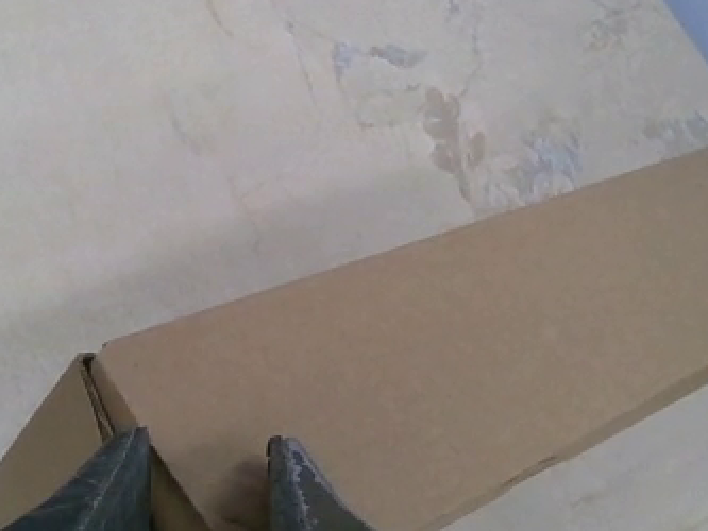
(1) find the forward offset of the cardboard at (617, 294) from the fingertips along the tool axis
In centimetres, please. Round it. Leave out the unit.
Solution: 6
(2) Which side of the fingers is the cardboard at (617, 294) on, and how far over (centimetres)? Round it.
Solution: right by 10
